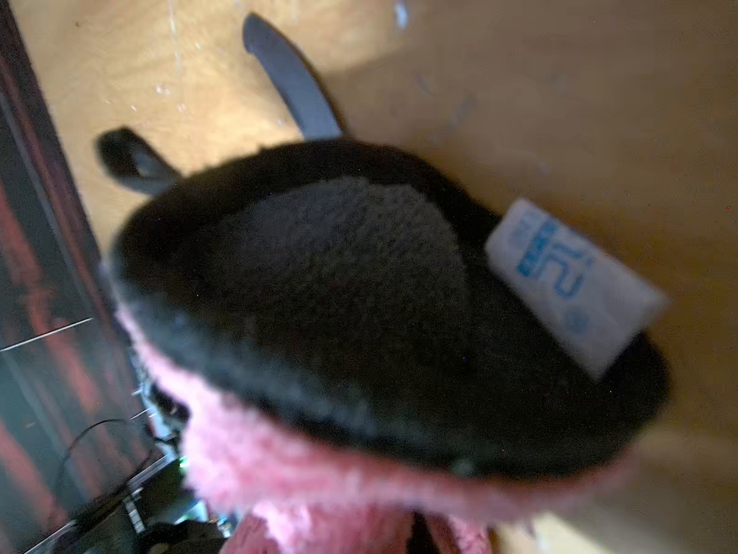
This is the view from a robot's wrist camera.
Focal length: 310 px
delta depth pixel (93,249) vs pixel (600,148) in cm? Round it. 46 cm.
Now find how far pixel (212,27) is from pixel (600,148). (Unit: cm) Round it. 13 cm.
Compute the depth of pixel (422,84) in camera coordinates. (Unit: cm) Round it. 7 cm.
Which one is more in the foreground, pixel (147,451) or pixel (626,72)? Pixel (626,72).
